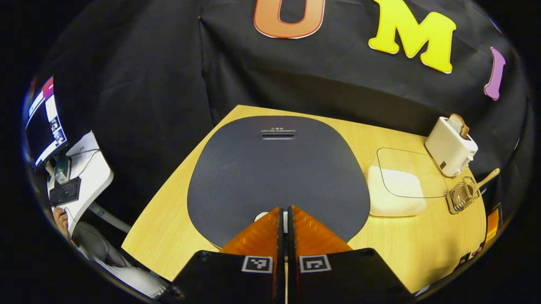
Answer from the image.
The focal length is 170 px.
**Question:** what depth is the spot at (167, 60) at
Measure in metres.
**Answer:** Approximately 0.542 metres.

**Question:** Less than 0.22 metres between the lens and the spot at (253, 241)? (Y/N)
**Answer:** Y.

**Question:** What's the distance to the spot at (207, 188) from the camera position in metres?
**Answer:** Approximately 0.164 metres.

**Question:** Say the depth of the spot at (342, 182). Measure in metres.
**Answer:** Depth: 0.166 metres.

